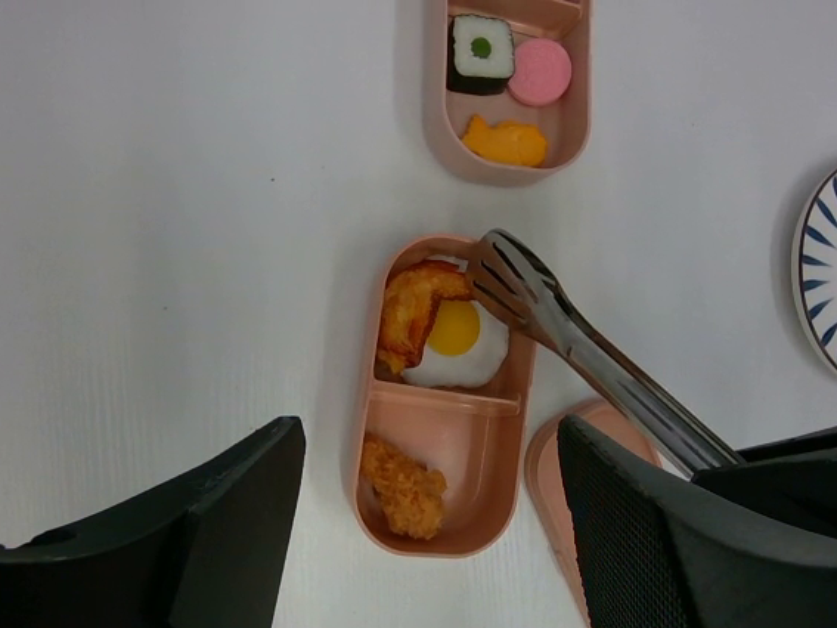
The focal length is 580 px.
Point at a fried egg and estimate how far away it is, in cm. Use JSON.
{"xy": [455, 333], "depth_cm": 37.1}
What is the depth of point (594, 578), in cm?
11.7
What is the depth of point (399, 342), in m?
0.34
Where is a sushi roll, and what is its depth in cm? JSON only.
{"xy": [480, 52], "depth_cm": 36.2}
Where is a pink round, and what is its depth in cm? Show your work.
Location: (541, 70)
Edge pixels: (534, 105), (549, 39)
Apparent size = sqrt((549 - 534)**2 + (105 - 39)**2) = 68 px
Real size ~ 4.4 cm
Depth = focal length * real size / apparent size = 580 * 4.4 / 68 = 37.5 cm
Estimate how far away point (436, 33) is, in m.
0.37
